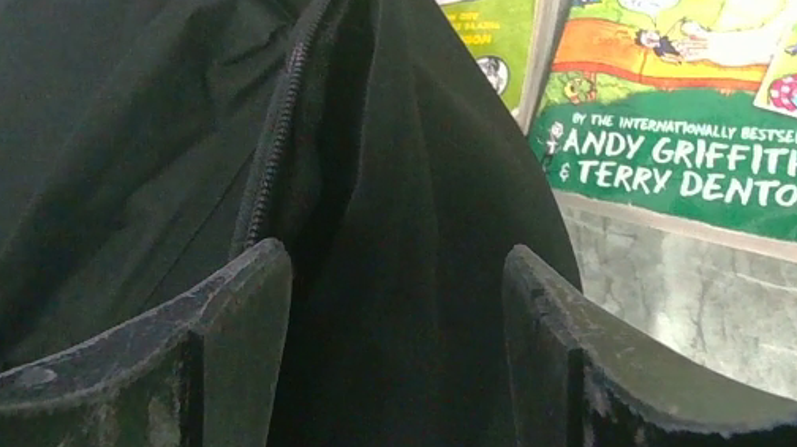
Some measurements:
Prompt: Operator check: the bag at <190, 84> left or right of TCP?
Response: Left, judging by the image.

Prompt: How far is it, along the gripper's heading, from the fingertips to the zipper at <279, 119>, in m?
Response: Around 0.029m to go.

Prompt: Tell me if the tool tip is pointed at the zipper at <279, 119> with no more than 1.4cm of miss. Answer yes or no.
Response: no

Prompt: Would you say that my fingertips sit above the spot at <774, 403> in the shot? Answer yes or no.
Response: Yes.

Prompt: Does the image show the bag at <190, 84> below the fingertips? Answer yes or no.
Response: No.

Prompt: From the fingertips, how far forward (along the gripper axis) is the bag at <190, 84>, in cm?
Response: The bag at <190, 84> is 13.7cm ahead.

